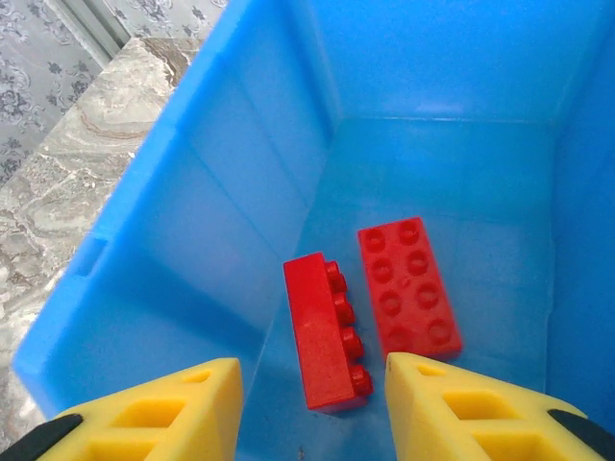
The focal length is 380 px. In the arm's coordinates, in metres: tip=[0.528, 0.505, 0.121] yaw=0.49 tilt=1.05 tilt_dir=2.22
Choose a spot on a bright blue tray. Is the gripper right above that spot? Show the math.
Bright blue tray: at (144, 240)
Spot straight below the gripper: (362, 412)
Gap right in the picture: about -0.047 m
Gap up in the picture: about 0.037 m
Picture right, in the arm's axes = (cos(yaw), sin(yaw)) = (cos(0.49), sin(0.49)) = (0.882, 0.471)
Picture up, in the arm's axes = (-sin(yaw), cos(yaw)) = (-0.471, 0.882)
Move = gap right * picture right + gap up * picture up = -0.047 * (0.882, 0.471) + 0.037 * (-0.471, 0.882) = (-0.059, 0.010) m
New position = tip + move = (0.528, 0.505) + (-0.059, 0.010) = (0.469, 0.515) m
Length of the move = sqrt((-0.059)^2 + 0.010^2) = 0.060 m
Lined up (within 0.02 m)? 0.060 >= 0.02, so no
